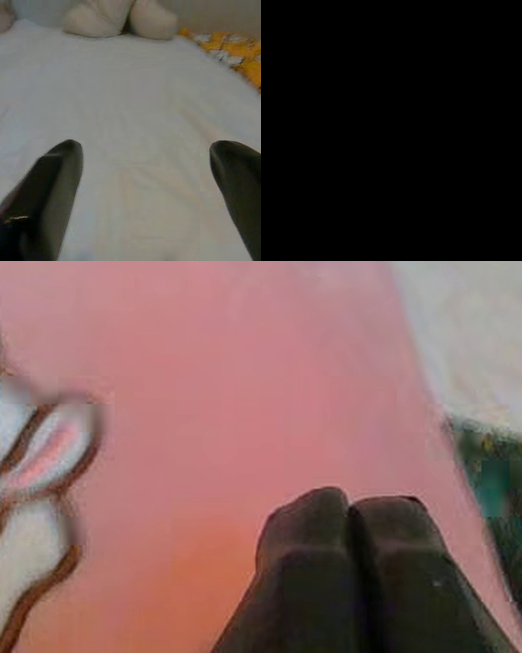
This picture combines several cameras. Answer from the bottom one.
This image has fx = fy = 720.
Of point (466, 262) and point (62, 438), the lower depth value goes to point (62, 438).
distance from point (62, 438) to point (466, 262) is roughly 436mm
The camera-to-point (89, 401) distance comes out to 144mm.
